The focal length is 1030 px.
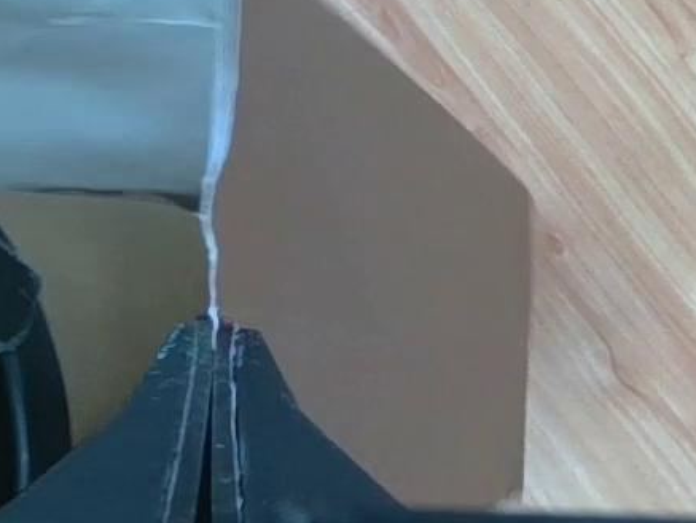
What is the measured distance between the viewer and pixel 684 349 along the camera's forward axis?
44.6 cm

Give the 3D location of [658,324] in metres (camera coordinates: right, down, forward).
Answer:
(0.126, 0.026, 0.447)

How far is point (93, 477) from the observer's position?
87 mm

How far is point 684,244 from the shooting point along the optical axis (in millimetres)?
447

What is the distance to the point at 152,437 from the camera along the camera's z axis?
0.10m

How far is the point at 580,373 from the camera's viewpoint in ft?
1.47

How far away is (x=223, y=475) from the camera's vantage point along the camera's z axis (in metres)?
0.09

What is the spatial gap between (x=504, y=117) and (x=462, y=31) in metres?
0.04

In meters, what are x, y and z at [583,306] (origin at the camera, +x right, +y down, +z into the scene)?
(0.096, 0.019, 0.448)

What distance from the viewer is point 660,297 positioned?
0.45 metres

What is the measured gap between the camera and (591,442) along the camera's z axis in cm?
44.6

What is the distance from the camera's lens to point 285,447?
0.10 metres

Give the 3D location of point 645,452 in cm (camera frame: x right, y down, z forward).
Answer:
(12.0, 7.8, 44.6)
